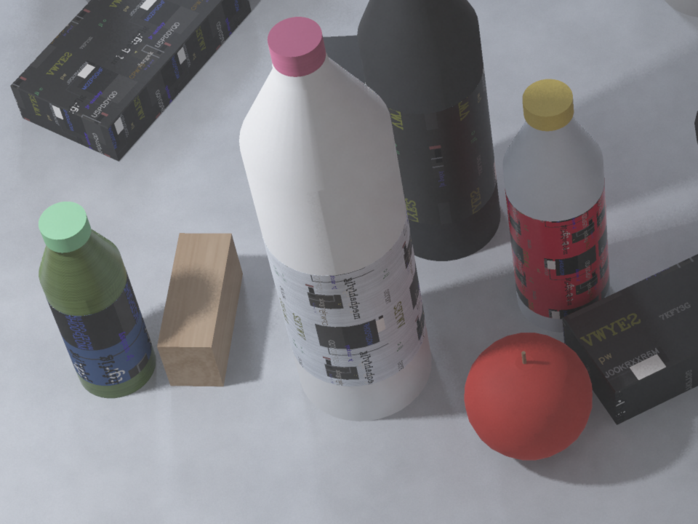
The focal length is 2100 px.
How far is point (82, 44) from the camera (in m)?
1.544
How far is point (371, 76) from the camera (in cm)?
130.3
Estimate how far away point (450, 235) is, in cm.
140.3
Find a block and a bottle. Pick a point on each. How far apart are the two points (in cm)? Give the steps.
Block: pixel (200, 310), depth ~ 136.9 cm
Bottle: pixel (555, 209), depth ~ 127.6 cm
Difference across the image ~ 23.2 cm
Depth difference = 136.9 - 127.6 = 9.3 cm
Total distance = sqrt(difference across the image**2 + depth difference**2) = sqrt(23.2**2 + 9.3**2) = 25.0 cm
